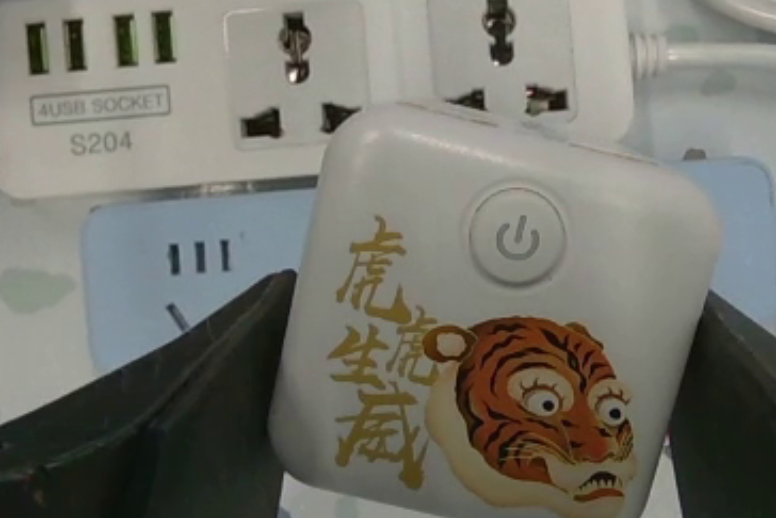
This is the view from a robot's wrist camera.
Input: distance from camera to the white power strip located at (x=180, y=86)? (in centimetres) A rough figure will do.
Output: ~20 cm
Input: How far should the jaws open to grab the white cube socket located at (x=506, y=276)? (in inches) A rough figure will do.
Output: ~2 in
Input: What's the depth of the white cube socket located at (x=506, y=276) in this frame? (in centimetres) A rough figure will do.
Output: ~11 cm
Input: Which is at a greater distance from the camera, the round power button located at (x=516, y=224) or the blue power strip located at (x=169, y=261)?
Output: The blue power strip
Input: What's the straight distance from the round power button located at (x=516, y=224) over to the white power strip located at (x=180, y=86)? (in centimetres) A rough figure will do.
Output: ~12 cm
